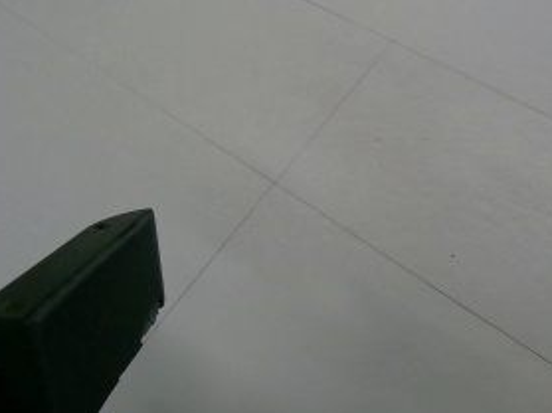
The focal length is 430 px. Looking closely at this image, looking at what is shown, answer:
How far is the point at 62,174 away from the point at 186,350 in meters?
0.104

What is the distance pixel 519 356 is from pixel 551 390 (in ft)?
0.047

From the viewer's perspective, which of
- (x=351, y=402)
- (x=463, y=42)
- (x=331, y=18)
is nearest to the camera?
(x=351, y=402)

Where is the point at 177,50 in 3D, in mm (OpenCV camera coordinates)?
(-50, -80, 228)

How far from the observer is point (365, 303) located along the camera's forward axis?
162 mm

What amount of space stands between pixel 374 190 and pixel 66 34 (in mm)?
189

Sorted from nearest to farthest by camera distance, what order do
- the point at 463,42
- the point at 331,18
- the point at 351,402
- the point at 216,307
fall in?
the point at 351,402 → the point at 216,307 → the point at 463,42 → the point at 331,18

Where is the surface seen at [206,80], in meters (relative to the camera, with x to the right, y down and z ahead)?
(-0.033, -0.062, 0.217)

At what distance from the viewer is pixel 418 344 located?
15.3 cm

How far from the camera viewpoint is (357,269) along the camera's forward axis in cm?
16.8

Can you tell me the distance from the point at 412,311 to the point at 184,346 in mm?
88

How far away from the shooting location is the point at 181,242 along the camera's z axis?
0.613 feet

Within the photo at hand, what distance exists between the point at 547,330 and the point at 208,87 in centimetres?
18.1

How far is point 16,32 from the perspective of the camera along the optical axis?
0.832ft

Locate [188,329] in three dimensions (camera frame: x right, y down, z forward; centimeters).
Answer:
(-3.3, 4.8, 17.2)

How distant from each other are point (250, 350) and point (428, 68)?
0.487 feet

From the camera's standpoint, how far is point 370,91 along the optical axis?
7.75 inches

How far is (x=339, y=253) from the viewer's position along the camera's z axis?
0.562 ft

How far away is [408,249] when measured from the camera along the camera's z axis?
16.6cm

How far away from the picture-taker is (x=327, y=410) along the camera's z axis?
15.1 centimetres

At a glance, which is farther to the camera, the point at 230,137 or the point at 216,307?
the point at 230,137

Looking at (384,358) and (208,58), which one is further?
(208,58)
